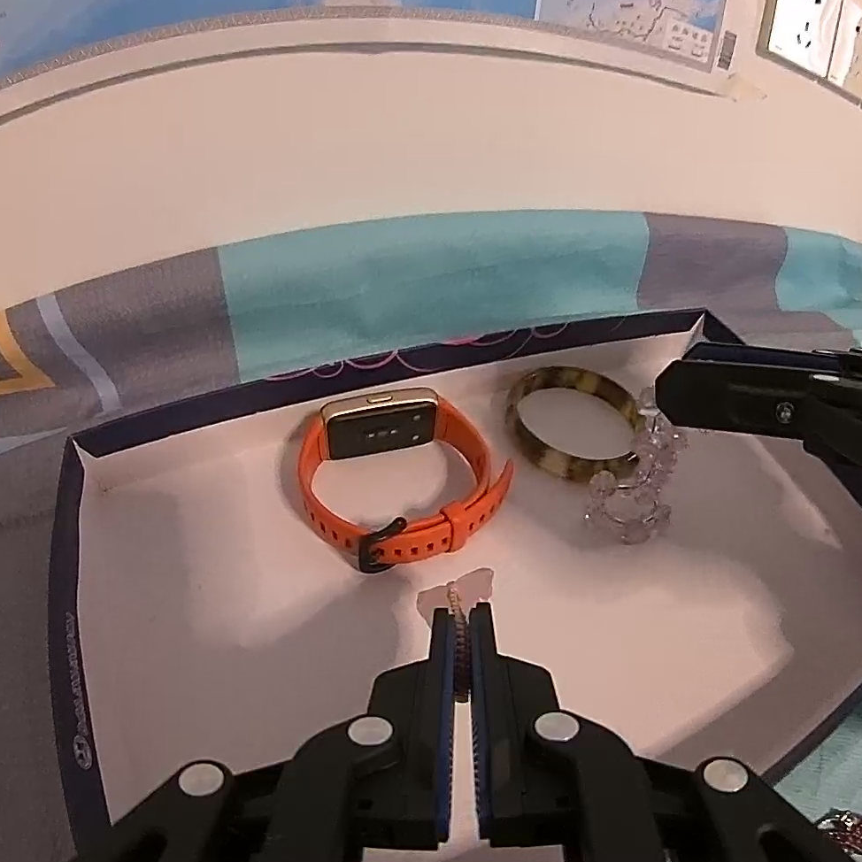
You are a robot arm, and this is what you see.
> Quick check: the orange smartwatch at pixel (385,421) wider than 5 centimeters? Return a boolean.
true
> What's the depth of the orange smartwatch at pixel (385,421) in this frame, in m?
Its depth is about 0.195 meters.
